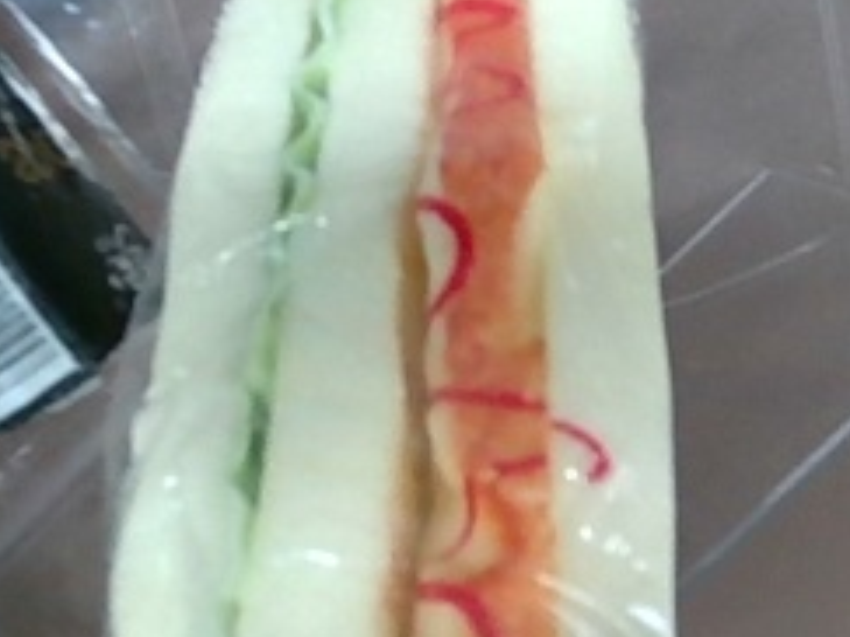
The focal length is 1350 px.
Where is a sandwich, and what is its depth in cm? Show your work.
Pixel: (400, 453)
Opposite edges: (117, 537), (673, 537)
Size in pixels = 673 - 117 = 556 px
Physical size ≈ 4.7 cm
Distance from the camera = focal length * physical size / size in pixels = 1350 * 4.7 / 556 = 11.4 cm
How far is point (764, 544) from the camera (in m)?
0.36
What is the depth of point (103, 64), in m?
0.32
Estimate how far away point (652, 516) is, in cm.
11.5
